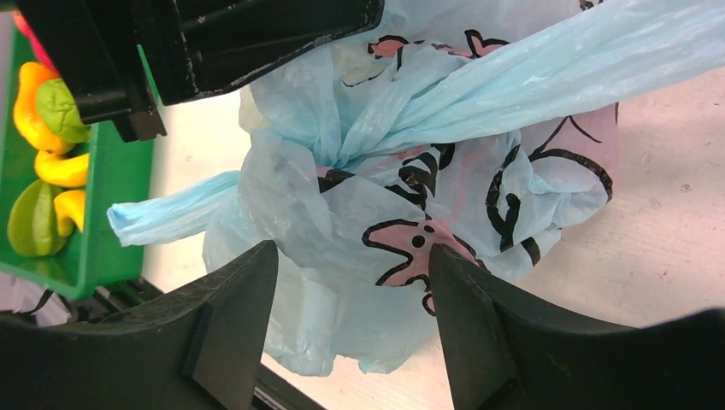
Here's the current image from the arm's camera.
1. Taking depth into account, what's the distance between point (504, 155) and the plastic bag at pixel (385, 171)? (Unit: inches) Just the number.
2.1
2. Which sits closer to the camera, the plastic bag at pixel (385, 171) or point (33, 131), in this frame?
plastic bag at pixel (385, 171)
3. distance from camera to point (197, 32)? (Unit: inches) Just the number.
3.9
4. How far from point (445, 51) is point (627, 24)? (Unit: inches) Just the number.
2.2
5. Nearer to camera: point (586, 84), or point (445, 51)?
point (586, 84)
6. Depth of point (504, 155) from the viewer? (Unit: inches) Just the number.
6.0
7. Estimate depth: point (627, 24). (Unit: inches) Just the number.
4.2
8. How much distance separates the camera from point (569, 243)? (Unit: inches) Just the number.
7.7
